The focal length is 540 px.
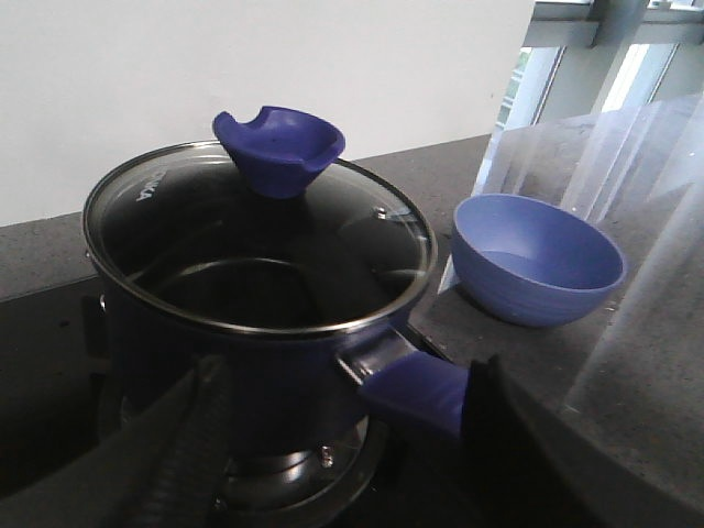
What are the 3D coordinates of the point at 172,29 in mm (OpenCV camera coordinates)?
(-150, -177, 455)

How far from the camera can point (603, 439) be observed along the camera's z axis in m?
0.385

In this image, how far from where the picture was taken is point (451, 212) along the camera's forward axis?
0.620 meters

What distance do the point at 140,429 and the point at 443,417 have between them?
0.121 metres

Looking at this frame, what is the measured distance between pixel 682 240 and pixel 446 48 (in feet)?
1.230

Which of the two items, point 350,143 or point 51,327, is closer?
point 51,327

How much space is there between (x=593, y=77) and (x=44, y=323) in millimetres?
1577

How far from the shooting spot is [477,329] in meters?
0.459

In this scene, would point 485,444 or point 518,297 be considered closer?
point 485,444

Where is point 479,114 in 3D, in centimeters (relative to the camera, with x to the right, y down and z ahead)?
(18.8, -19.0, 81.1)

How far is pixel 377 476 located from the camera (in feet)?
1.042

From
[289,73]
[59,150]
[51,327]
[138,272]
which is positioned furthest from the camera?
[289,73]

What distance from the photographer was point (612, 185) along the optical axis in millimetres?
774

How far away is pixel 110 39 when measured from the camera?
0.428 m

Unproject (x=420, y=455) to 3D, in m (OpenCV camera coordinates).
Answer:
(0.042, 0.132, 0.338)

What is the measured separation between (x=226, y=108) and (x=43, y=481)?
0.493m

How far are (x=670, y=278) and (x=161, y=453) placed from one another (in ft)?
2.055

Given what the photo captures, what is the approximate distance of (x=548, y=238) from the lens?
515 millimetres

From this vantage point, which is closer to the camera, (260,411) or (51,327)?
(260,411)

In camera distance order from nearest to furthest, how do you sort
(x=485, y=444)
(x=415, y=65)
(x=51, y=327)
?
(x=485, y=444) < (x=51, y=327) < (x=415, y=65)

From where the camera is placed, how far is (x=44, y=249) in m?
0.447

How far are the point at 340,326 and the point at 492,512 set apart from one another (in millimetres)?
125

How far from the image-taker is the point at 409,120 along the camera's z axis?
0.716 m
